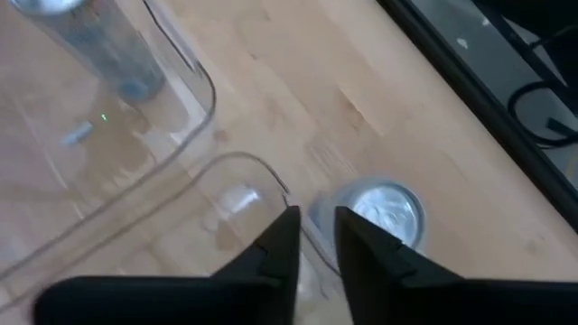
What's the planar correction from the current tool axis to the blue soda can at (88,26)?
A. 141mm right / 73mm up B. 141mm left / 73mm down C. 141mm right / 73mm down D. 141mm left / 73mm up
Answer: D. 141mm left / 73mm up
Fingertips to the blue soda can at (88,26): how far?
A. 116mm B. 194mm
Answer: B. 194mm
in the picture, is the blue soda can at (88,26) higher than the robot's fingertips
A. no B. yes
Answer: B. yes
